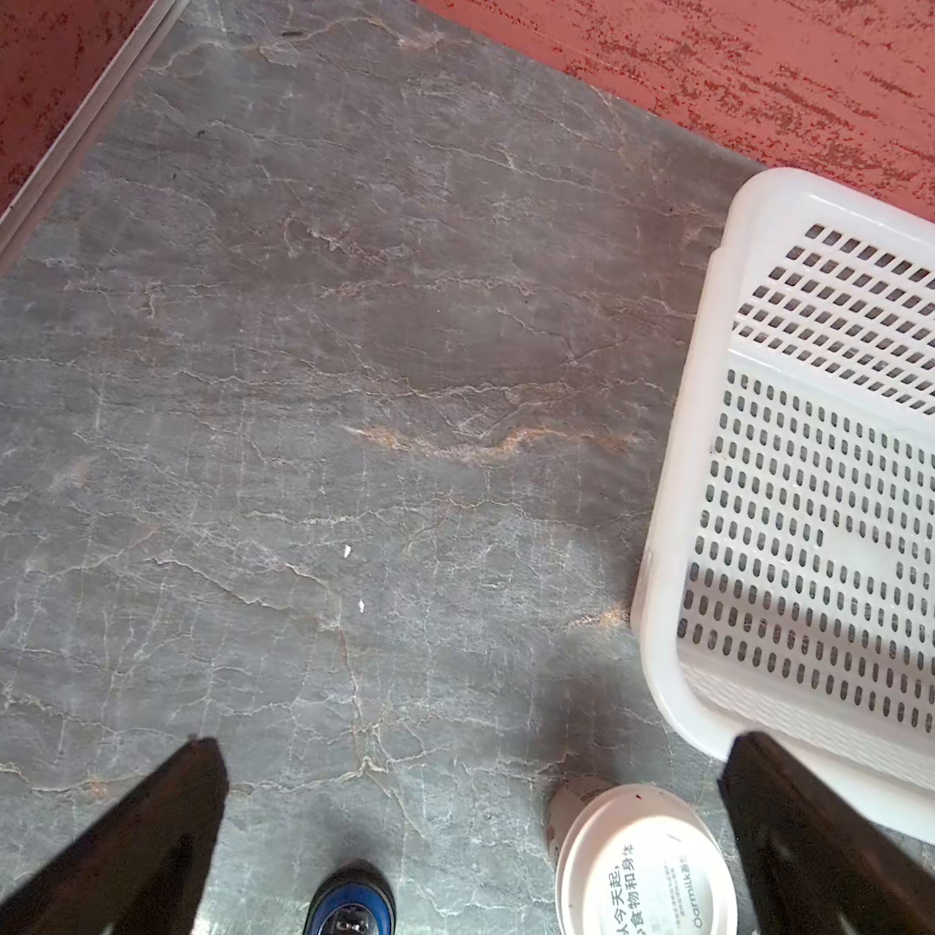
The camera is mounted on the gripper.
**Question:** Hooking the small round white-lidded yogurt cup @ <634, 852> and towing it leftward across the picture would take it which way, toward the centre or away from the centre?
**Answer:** Toward the centre.

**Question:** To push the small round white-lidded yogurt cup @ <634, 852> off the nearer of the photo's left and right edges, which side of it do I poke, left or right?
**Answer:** Left.

